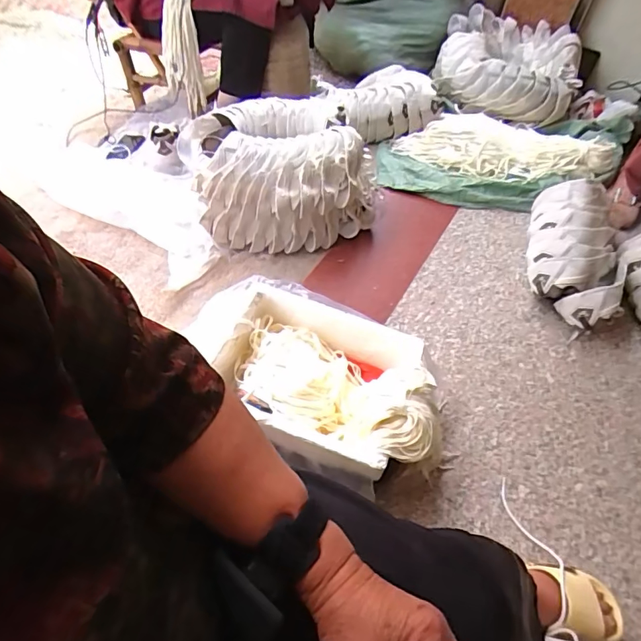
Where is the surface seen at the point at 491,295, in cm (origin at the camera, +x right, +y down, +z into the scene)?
(40.3, -5.9, 112.5)

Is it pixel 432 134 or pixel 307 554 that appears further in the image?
pixel 432 134

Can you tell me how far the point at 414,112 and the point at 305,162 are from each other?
0.58 m

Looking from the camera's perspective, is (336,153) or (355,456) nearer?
(355,456)

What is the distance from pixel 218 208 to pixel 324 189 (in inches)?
10.91

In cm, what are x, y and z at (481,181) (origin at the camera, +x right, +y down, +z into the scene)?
(45.3, -39.2, 134.3)

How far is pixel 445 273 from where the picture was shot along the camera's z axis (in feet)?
3.81

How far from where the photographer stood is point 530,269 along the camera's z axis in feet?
3.56

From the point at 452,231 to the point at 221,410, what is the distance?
1.04 m

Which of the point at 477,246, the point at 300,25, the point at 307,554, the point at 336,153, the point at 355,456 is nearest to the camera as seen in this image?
the point at 307,554

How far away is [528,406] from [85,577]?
3.015ft

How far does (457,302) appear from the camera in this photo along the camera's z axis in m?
1.11

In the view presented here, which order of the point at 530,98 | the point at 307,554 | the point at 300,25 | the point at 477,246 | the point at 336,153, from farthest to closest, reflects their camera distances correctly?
1. the point at 300,25
2. the point at 530,98
3. the point at 477,246
4. the point at 336,153
5. the point at 307,554

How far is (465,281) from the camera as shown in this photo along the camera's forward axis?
1.15m

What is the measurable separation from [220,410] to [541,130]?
1465 millimetres

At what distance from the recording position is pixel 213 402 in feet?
1.13

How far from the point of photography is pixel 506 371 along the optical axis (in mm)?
1006

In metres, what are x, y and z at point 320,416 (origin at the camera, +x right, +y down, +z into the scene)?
(-0.001, 0.160, 0.795)

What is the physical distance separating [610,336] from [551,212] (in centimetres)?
31.1

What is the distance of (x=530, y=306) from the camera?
3.619 ft

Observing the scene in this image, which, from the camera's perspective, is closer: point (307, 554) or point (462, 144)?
point (307, 554)

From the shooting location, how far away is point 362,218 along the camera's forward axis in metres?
1.26

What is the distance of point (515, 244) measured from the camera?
122.4 cm
